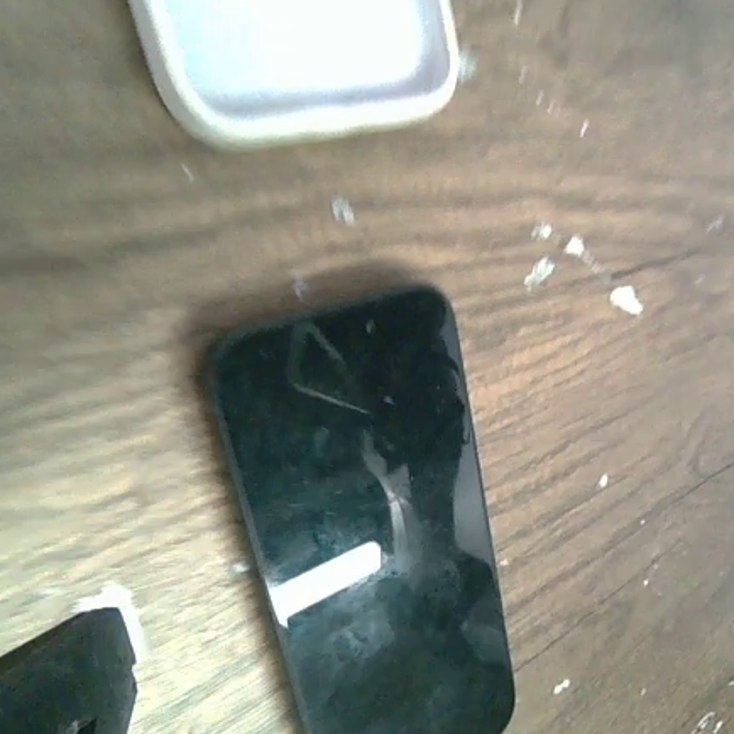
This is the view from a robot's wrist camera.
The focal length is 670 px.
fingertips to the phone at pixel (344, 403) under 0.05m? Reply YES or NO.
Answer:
NO
